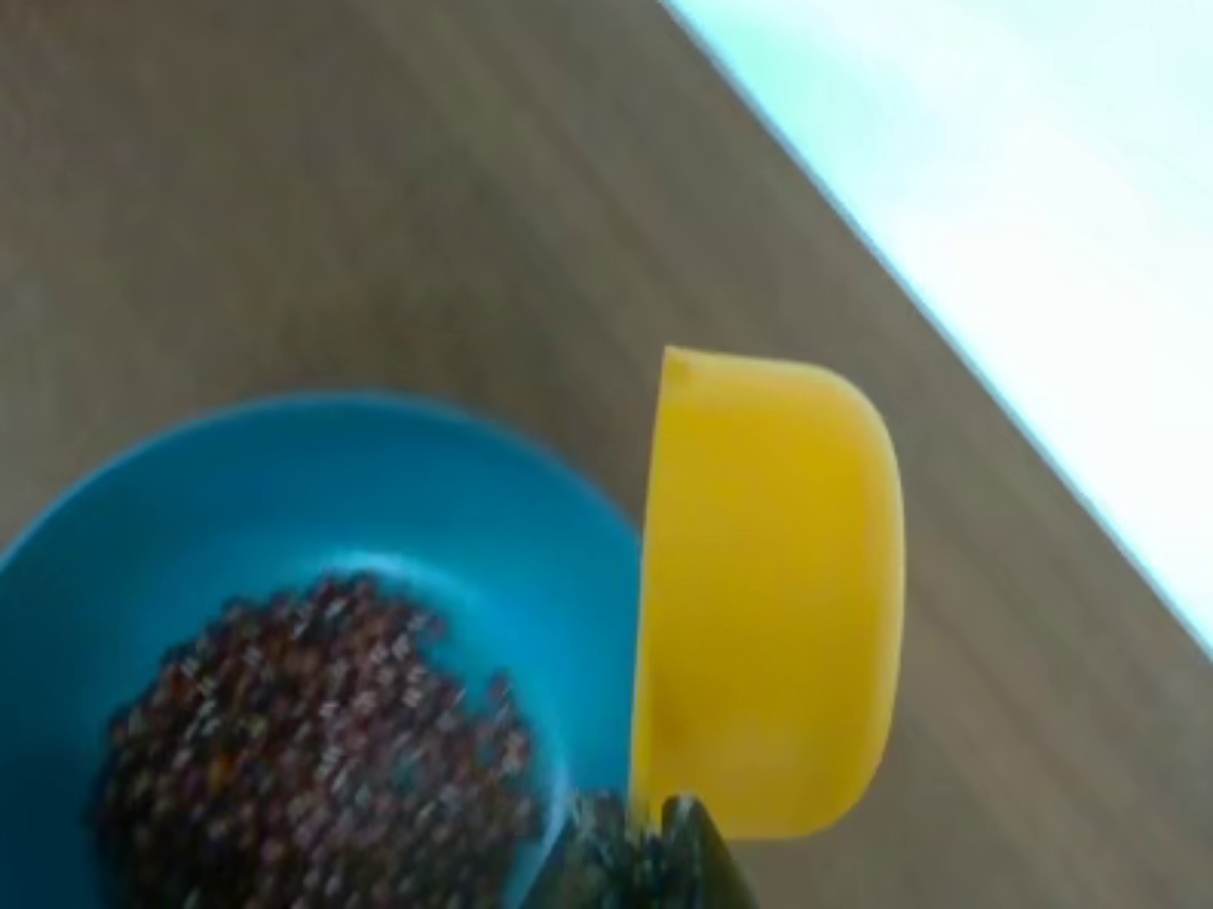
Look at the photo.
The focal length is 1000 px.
(1) Before I do anything, I need to know how wide the yellow scoop is. Measure in meters. A rough figure will do. Return JSON.
Solution: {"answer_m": 0.03}
(2) Say the depth of the yellow scoop. Measure in meters. A rough figure will do. Return JSON.
Solution: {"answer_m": 0.11}
(3) longest dimension the yellow scoop
Measure in meters. A rough figure will do. Return JSON.
Solution: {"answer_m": 0.06}
(4) What is the distance between the camera and the bowl, in meters? A rough figure will do. Return JSON.
Solution: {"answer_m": 0.27}
